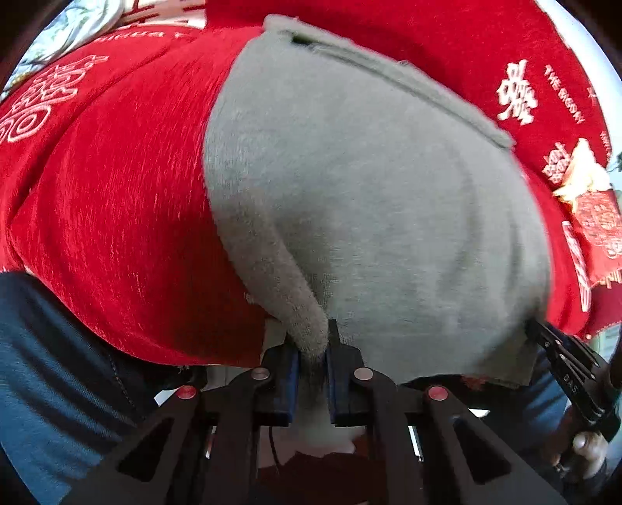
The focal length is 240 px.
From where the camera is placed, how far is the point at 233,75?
0.423ft

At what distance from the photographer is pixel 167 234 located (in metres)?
0.101

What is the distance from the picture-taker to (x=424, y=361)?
140 mm

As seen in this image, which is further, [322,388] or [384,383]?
[322,388]

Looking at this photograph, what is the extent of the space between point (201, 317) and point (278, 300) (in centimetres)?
4.0

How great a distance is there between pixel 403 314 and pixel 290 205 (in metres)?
0.086

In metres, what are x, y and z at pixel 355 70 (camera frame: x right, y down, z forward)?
(0.043, -0.194, 0.177)

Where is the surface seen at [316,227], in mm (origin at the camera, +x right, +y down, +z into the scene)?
(2, -19, 119)

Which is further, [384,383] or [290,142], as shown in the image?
[290,142]

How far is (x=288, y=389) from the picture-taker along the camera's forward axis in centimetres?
7.1

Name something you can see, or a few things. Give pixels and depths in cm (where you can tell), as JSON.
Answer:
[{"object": "red cloth", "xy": [116, 214]}, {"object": "grey garment", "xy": [369, 194], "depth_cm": 13.3}]

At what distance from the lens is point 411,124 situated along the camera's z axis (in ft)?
0.550

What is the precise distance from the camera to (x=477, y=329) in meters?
0.150

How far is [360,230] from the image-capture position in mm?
126

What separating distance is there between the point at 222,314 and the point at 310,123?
123 mm

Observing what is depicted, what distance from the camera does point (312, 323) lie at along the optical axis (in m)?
0.097

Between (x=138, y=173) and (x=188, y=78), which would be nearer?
(x=138, y=173)

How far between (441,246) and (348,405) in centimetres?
12.2
